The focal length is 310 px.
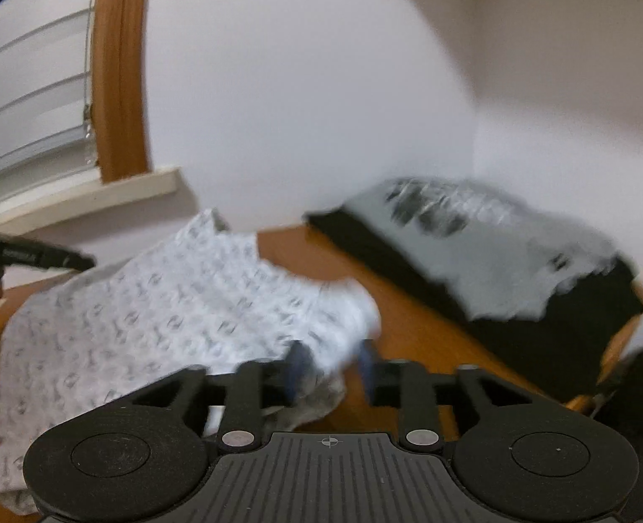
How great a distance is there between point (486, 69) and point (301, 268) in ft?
1.76

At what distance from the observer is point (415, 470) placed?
47 mm

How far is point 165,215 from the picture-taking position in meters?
0.40

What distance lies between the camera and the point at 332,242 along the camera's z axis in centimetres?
41.8

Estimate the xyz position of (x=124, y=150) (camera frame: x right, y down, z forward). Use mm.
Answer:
(-257, -147, 335)

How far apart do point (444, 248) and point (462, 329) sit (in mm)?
109

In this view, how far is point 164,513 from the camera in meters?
0.03

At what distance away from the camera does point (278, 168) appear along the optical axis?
0.45 m

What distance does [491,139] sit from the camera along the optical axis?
52.8 centimetres

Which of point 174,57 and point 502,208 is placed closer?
point 174,57

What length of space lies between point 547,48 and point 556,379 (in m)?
0.53

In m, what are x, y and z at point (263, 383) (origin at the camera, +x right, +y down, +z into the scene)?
(-0.016, 0.033, 0.082)

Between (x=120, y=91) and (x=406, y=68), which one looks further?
(x=406, y=68)

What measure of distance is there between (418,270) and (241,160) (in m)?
0.28

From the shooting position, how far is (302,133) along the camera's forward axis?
17.22 inches

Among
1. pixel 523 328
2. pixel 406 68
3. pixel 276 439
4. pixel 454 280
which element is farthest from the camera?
pixel 406 68

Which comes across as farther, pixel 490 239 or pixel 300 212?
pixel 300 212

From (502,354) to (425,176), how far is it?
16.67 inches

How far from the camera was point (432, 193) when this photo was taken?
0.44 metres

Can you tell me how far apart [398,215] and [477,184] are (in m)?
0.26

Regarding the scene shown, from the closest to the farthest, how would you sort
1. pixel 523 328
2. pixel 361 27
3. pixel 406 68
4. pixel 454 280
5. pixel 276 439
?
pixel 276 439 < pixel 523 328 < pixel 454 280 < pixel 361 27 < pixel 406 68

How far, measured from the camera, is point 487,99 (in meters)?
0.50

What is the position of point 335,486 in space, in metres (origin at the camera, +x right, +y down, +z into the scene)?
(0.002, 0.038, 0.044)
